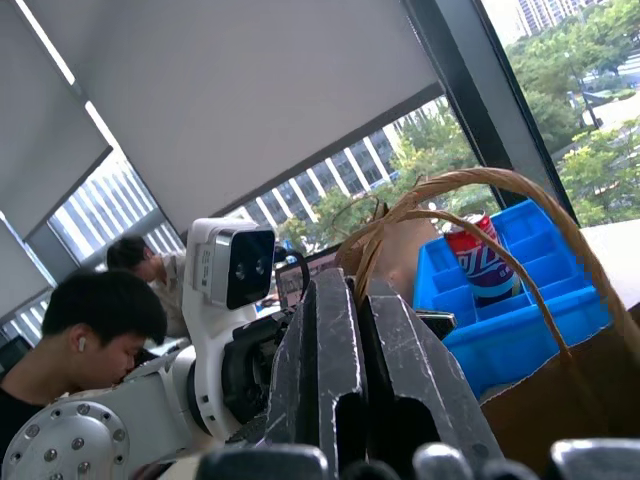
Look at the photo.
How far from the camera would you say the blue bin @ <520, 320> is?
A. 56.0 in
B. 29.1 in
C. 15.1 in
C

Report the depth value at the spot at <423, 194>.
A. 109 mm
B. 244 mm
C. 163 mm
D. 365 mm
A

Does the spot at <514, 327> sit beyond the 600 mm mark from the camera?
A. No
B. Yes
A

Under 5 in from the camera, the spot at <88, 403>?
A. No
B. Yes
A

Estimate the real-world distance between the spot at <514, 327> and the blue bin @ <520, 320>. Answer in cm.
0.9 cm

